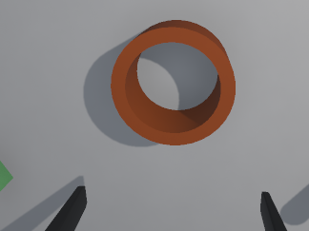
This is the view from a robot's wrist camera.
(1) How far ahead of the fingertips is the roll of tape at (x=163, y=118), measured along the gripper's pointing direction (m)? Number only.
Solution: 0.142
(2) Would a move to the left bring the gripper in line with the roll of tape?
Solution: yes
